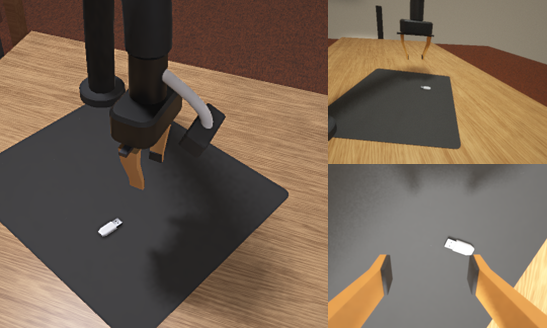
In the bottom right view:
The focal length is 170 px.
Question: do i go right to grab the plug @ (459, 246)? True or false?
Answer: true

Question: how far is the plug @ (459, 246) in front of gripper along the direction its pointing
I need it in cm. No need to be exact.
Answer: 10

